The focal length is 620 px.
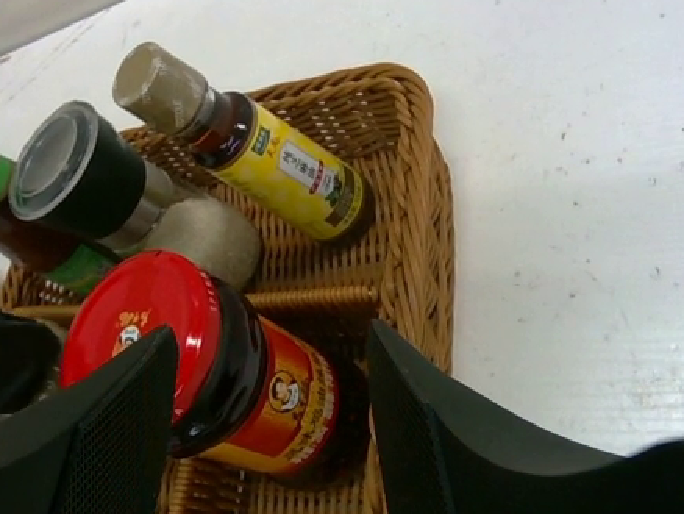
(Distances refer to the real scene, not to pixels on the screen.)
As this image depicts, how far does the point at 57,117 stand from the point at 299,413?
0.600 ft

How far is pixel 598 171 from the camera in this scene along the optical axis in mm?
304

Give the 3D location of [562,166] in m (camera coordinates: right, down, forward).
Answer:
(0.109, -0.045, 0.313)

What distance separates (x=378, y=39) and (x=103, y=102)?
28.3 cm

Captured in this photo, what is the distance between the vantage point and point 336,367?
268 mm

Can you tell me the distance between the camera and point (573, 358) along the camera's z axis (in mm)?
272

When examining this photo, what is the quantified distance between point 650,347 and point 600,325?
0.068 ft

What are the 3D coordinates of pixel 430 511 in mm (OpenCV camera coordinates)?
(12, 36, 88)

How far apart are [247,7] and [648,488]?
1.733 feet

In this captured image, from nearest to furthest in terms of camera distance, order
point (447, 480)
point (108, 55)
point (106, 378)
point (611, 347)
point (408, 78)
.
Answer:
point (447, 480)
point (106, 378)
point (611, 347)
point (408, 78)
point (108, 55)

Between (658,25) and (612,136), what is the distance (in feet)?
0.22

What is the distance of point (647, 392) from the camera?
0.832ft

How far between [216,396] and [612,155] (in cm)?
22.4

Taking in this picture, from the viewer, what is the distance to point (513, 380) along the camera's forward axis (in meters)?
0.28

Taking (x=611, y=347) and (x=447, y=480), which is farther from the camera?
(x=611, y=347)

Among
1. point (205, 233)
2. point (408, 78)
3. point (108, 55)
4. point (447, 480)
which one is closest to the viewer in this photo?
point (447, 480)

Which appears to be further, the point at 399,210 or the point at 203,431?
the point at 399,210

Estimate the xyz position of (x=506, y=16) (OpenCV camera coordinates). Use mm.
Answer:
(97, -143, 372)

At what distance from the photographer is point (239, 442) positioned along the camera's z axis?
21.4 centimetres

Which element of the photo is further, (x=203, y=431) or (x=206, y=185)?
(x=206, y=185)

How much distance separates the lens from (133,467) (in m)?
0.11

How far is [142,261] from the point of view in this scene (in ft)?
0.68

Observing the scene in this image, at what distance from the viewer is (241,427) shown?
207mm
